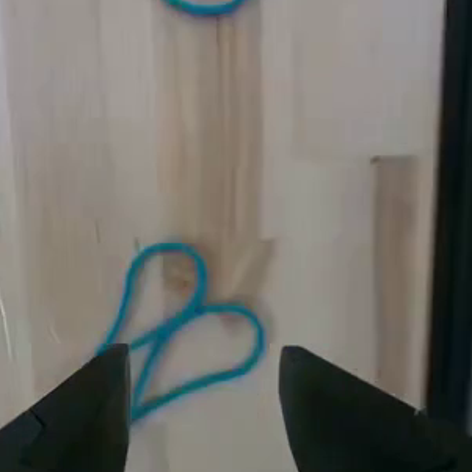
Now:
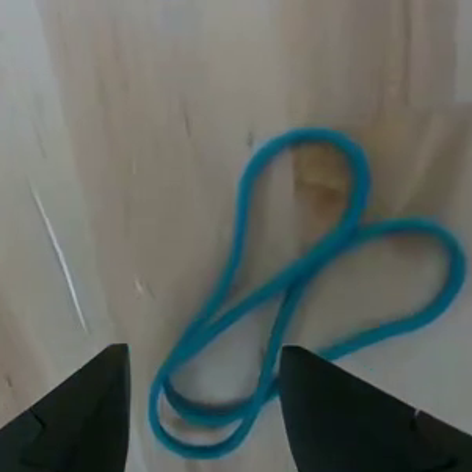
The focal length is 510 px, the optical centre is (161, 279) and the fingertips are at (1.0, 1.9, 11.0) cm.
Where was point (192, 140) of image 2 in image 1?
[100, 239]
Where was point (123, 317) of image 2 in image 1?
[40, 356]
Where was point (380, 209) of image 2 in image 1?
[214, 295]
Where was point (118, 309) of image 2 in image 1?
[37, 350]
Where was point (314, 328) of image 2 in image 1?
[169, 372]
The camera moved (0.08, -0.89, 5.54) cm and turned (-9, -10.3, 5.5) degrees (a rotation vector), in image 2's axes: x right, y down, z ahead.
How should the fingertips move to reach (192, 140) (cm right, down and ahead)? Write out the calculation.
In image 1: (100, 239)
Lens distortion: small
Corrected for the turn = (100, 239) rotated by (9, 10.3, -5.5) degrees = (184, 159)
Disparity in y = 159 - 140 = 19 px
Pixels from centre = 159 - 279 = -120 px
Depth = (focal length * move down - pixels from centre * move ahead) / disparity = (510 * (-0.89) - (-120) * 5.54) / 19 = (-453.9 - (-664.8)) / 19 = 210.9 / 19 = 11.1 cm
Right of the camera = (x - centre x) * depth / focal length = (192 - 161) * 11.1 / 510 = 0.7 cm
Down from the camera = (y - centre y) * depth / focal length = (140 - 279) * 11.1 / 510 = -3.0 cm
From the fingertips = (right, down, depth) - fingertips = (0.7, -3.0, 11.1) - (1.0, 1.9, 11.0) = (-0.3, -4.9, 0.1) cm
Would the fingertips close on that exact spot? no
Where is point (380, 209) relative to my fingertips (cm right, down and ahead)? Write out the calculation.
In image 1: (214, 295)
Lens distortion: small
Corrected for the turn = (214, 295) rotated by (9, 10.3, -5.5) degrees = (308, 204)
Disparity in x = 308 - 380 = -72 px
Pixels from centre = 308 - 161 = 147 px
Depth = (focal length * move right - pixels from centre * move ahead) / disparity = (510 * 0.08 - 147 * 5.54) / (-72) = (40.8 - 814.38) / (-72) = -773.58 / (-72) = 10.7 cm
Right of the camera = (x - centre x) * depth / focal length = (380 - 161) * 10.7 / 510 = 4.6 cm
Down from the camera = (y - centre y) * depth / focal length = (209 - 279) * 10.7 / 510 = -1.5 cm
From the fingertips = (right, down, depth) - fingertips = (4.6, -1.5, 10.7) - (1.0, 1.9, 11.0) = (3.6, -3.4, -0.3) cm
Would the fingertips close on that exact spot? no
